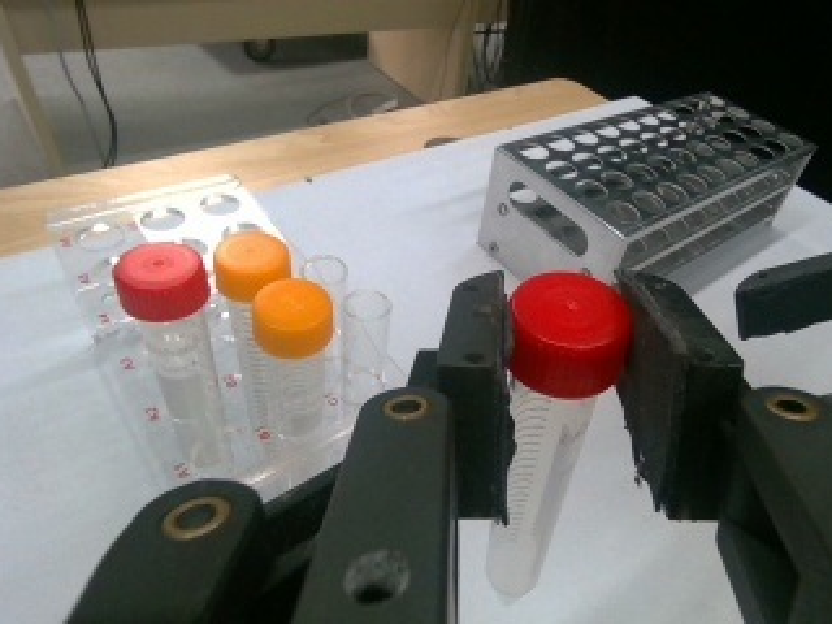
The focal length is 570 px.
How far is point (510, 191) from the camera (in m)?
0.343
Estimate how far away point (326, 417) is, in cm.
18.4
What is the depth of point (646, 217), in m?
0.308
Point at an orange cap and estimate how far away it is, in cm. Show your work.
Pixel: (292, 305)
Edge pixels: (253, 318), (331, 318)
Size in the image = 331 - 253 = 78 px
True size ≈ 1.9 cm
Distance from the camera = focal length * true size / size in the image = 570 * 1.9 / 78 = 13.9 cm
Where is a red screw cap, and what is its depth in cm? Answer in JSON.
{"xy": [162, 279], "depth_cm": 13.9}
